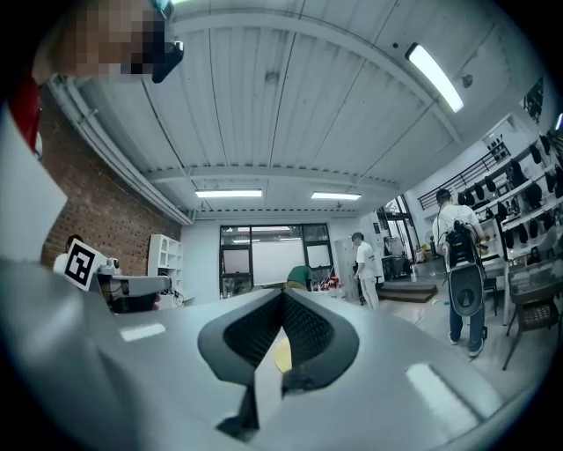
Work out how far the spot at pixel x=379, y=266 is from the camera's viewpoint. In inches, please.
I'd estimate 131.7 in.
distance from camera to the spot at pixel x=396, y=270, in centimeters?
Roughly 340.0 cm.
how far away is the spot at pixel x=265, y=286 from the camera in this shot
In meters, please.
About 3.499 m.
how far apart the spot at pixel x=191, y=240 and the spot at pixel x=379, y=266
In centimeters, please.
That's roughly 555.0 cm.
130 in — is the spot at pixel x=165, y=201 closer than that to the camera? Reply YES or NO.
YES
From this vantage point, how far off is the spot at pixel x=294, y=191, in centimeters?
Approximately 296.4 cm.
